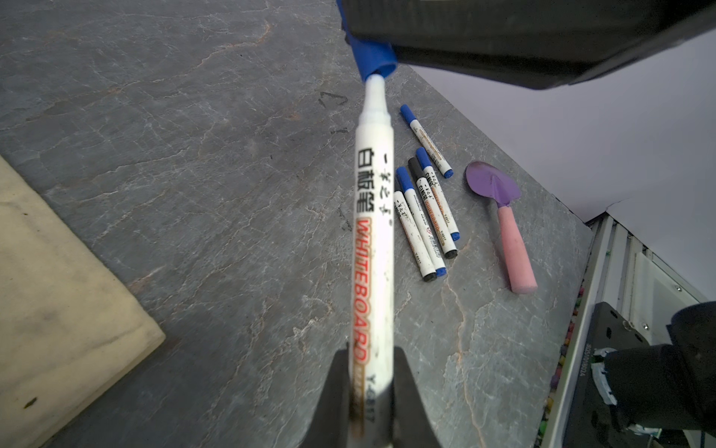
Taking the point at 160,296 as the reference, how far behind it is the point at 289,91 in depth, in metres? About 0.161 meters.
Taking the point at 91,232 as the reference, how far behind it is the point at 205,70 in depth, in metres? About 0.125 meters.
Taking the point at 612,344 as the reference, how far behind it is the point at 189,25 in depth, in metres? About 0.067 meters.
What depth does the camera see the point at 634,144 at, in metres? About 0.381 meters.
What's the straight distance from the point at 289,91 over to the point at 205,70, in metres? About 0.102 meters.
